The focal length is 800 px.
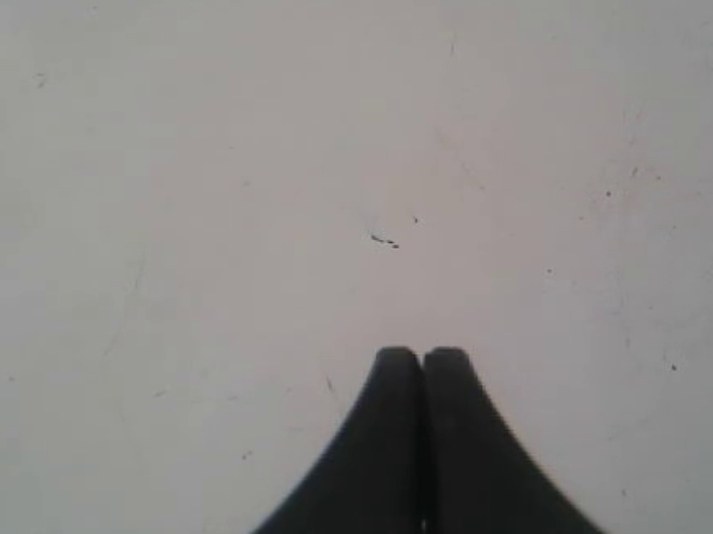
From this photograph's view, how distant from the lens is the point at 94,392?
290mm

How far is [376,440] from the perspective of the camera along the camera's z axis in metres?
0.090

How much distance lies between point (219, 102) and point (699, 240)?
241 mm

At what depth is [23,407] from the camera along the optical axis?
29.2cm

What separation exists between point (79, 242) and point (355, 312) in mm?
133

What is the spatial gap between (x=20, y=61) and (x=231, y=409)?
306 mm

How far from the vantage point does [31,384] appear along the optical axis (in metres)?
0.298

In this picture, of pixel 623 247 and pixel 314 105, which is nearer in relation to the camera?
pixel 623 247

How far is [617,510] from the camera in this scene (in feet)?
0.731

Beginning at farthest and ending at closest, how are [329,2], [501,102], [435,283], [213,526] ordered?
[329,2], [501,102], [435,283], [213,526]

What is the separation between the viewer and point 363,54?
41.5 cm

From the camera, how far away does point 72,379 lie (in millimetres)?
296

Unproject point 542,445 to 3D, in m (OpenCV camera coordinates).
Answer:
(0.055, 0.052, 0.240)

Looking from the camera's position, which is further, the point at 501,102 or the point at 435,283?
the point at 501,102

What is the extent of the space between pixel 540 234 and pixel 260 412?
0.393ft

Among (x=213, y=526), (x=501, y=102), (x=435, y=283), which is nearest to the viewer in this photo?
(x=213, y=526)

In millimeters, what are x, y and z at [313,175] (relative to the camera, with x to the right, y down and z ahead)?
(-19, -40, 352)

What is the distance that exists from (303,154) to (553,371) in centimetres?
16.2

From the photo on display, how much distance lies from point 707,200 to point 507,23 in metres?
0.163

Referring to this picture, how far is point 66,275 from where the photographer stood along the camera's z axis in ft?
1.102

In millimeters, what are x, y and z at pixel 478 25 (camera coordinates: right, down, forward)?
(64, -128, 414)

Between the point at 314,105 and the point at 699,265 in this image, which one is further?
the point at 314,105

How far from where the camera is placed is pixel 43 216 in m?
0.367
